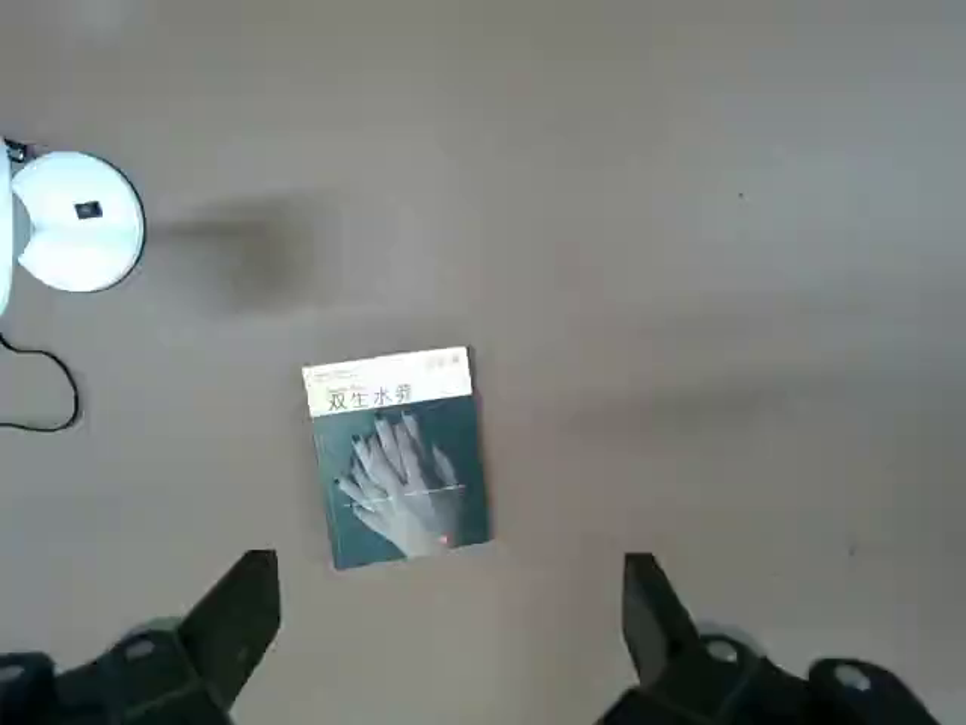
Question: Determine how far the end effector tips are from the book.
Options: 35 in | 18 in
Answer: 18 in

